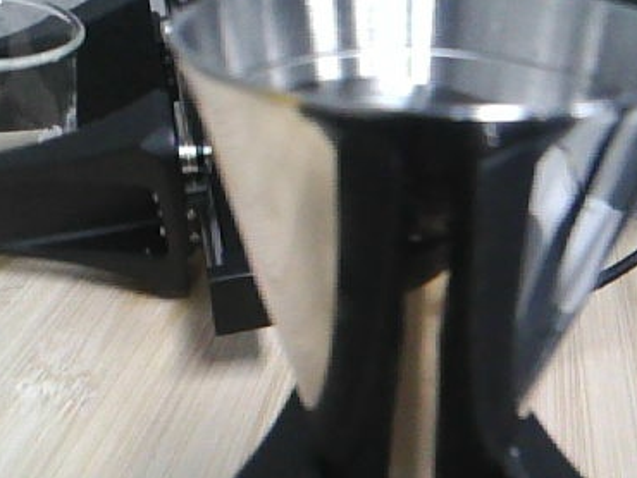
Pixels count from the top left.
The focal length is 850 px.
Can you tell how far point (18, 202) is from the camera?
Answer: 24cm.
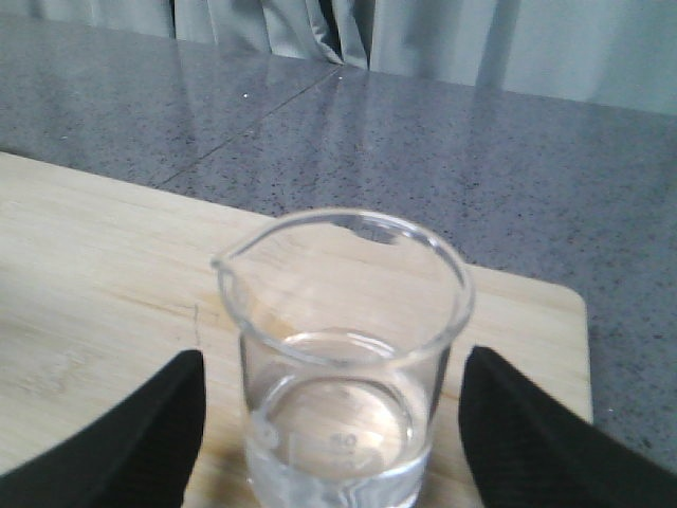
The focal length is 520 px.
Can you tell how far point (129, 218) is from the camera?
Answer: 22cm.
